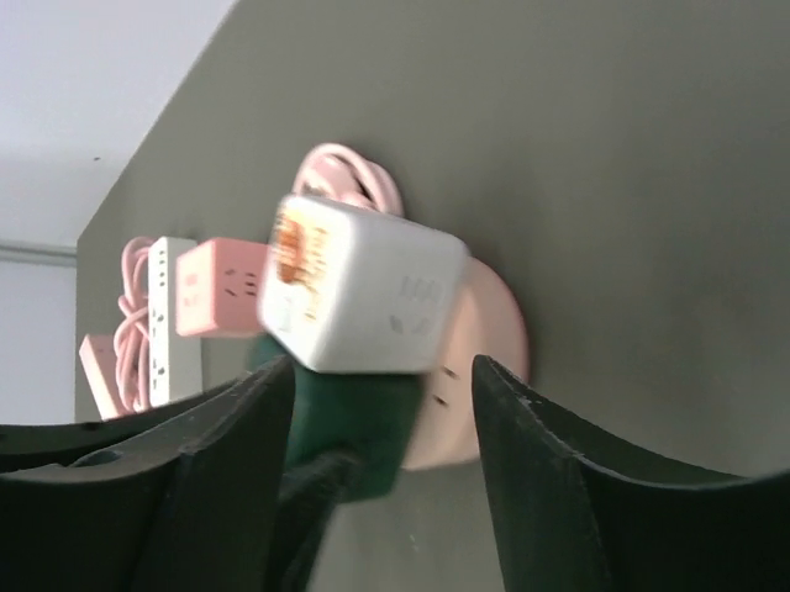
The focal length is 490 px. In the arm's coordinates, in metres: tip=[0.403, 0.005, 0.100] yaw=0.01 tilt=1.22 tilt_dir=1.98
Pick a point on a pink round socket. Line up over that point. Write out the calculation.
Pink round socket: at (486, 327)
Where the gripper would land: (471, 368)
Offset right in the picture ≈ 0.003 m
Offset up in the picture ≈ 0.015 m
Picture right, in the arm's axes = (cos(yaw), sin(yaw)) = (cos(0.01), sin(0.01)) = (1.000, 0.010)
Picture up, in the arm's axes = (-sin(yaw), cos(yaw)) = (-0.010, 1.000)
Move = offset right * picture right + offset up * picture up = 0.003 * (1.000, 0.010) + 0.015 * (-0.010, 1.000) = (0.003, 0.015) m
Goal = tip + move = (0.403, 0.005) + (0.003, 0.015) = (0.406, 0.020) m
Length of the move = sqrt(0.003^2 + 0.015^2) = 0.015 m
Lined up before moving (within 0.02 m)? 0.015 < 0.02, so yes
